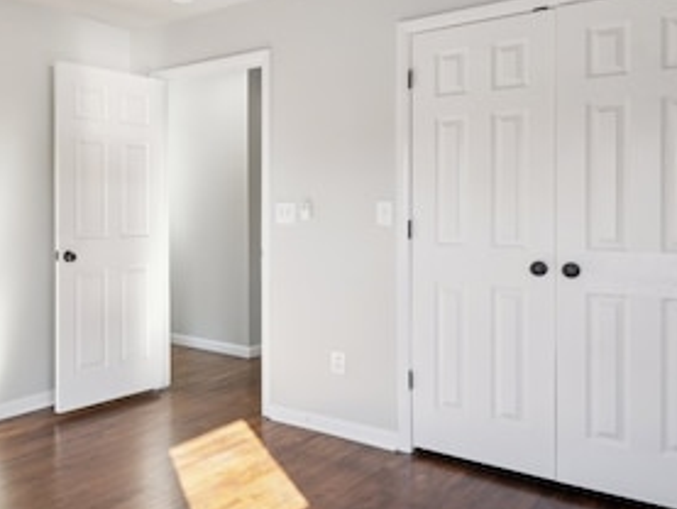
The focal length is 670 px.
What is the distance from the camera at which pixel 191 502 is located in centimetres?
288

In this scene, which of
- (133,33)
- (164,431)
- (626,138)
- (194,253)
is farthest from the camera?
(194,253)

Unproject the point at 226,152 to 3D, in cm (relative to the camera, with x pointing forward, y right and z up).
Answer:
(583, -102, 90)

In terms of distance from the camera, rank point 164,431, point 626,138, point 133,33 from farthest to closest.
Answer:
point 133,33, point 164,431, point 626,138

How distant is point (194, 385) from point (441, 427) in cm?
189

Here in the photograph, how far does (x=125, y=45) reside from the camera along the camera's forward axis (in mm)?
4502

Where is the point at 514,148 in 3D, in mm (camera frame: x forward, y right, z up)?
(3387, 756, 503)

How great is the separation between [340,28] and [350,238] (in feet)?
3.81

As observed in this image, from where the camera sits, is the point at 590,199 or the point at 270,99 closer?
the point at 590,199

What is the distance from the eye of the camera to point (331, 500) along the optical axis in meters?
3.07

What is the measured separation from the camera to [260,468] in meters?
3.34

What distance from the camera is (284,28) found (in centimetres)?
394

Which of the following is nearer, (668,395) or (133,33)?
(668,395)

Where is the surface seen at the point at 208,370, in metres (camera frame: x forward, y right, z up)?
(5.23, -1.04, -0.90)

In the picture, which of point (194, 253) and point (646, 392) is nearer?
point (646, 392)

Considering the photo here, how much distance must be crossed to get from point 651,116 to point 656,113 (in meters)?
0.02

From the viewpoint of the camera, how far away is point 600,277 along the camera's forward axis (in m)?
3.27

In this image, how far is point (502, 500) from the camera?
3.25 metres

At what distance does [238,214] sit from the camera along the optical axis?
579cm

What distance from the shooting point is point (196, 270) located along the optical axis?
19.7 ft

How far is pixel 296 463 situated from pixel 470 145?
177 cm

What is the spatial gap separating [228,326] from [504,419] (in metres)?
2.92

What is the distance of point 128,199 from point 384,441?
7.07ft
